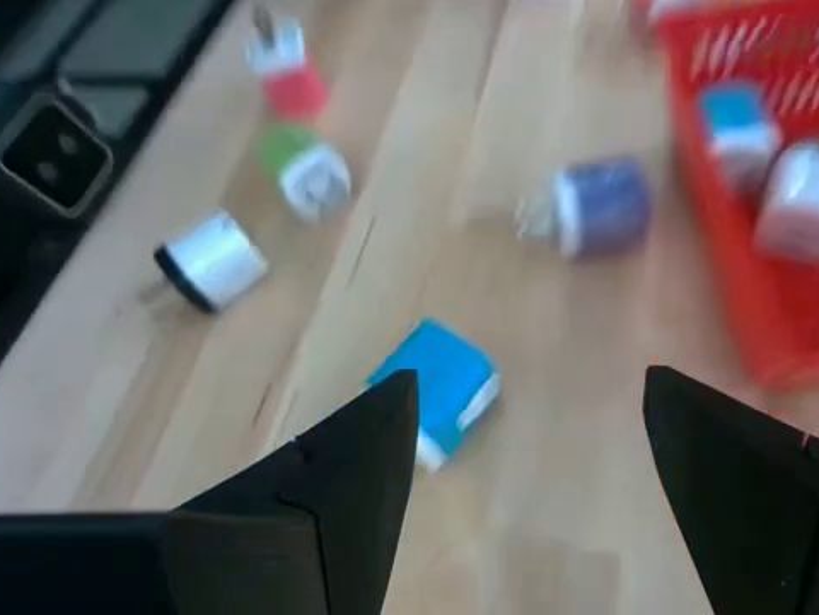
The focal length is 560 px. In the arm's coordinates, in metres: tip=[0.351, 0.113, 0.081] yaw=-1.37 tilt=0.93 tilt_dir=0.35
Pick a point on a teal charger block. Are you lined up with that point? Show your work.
Teal charger block: at (451, 364)
Where the gripper would land if lowered straight down: (578, 500)
Error right in the picture ≈ -0.035 m
Error up in the picture ≈ 0.037 m
Picture right, in the arm's axes = (cos(yaw), sin(yaw)) = (cos(-1.37), sin(-1.37)) = (0.199, -0.980)
Picture up, in the arm's axes = (-sin(yaw), cos(yaw)) = (0.980, 0.199)
Move = error right * picture right + error up * picture up = -0.035 * (0.199, -0.980) + 0.037 * (0.980, 0.199) = (0.029, 0.042) m
Target = tip + move = (0.351, 0.113) + (0.029, 0.042) = (0.380, 0.155) m
Distance to move = sqrt(0.029^2 + 0.042^2) = 0.051 m
Lined up (within 0.02 m)? 0.051 >= 0.02, so no
